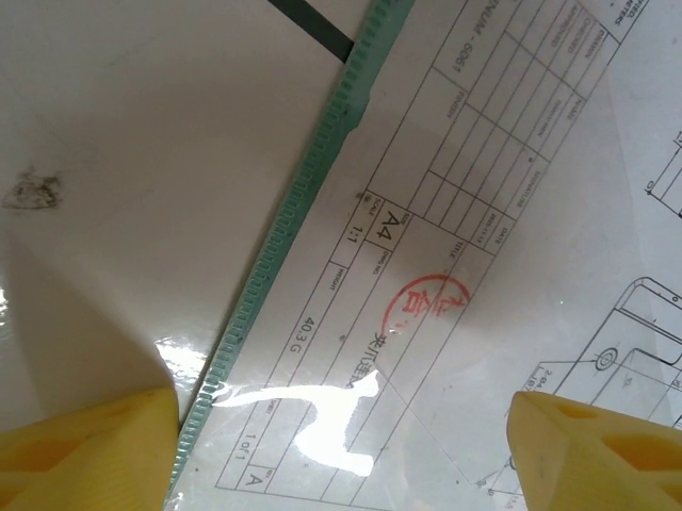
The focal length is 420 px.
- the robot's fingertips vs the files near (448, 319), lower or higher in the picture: lower
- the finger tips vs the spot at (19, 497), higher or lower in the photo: higher
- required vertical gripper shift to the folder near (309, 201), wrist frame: up 2 in
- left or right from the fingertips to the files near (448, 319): right
